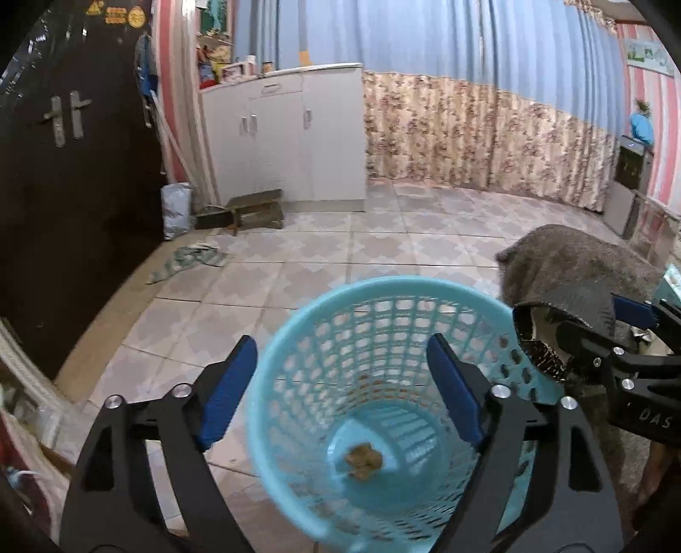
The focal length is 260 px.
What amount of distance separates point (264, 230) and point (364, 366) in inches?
52.21

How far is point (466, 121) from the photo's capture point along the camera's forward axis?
169.8cm

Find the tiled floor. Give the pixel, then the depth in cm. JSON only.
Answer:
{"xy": [298, 272], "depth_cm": 115.0}

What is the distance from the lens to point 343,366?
0.968 ft

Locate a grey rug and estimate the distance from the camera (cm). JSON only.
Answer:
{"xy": [566, 263], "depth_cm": 27.4}

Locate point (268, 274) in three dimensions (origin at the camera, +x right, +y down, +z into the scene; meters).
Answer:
(-0.319, 0.013, 1.145)

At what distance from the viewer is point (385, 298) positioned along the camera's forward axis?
0.268 metres

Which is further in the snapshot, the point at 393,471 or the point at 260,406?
the point at 393,471

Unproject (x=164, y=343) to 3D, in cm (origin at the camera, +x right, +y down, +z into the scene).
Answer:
(-67.1, 27.4, 81.4)

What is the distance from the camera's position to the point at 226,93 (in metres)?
1.198

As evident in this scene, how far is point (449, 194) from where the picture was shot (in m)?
1.918

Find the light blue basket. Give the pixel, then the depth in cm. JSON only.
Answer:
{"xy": [323, 314], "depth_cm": 24.2}

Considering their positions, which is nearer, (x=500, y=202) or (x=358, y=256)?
(x=358, y=256)

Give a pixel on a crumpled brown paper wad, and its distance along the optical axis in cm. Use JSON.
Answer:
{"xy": [363, 461], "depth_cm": 29.0}

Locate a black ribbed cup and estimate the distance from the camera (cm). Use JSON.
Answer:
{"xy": [537, 340], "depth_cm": 13.2}

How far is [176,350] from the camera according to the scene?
79.2 centimetres

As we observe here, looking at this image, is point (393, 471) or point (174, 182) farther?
point (174, 182)

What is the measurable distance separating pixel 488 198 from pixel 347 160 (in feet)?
4.157

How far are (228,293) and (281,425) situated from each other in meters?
0.959

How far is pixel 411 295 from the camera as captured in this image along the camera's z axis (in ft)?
0.876

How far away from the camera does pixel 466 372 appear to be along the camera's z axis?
0.082 m

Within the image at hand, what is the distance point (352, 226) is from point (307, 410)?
1.297 metres
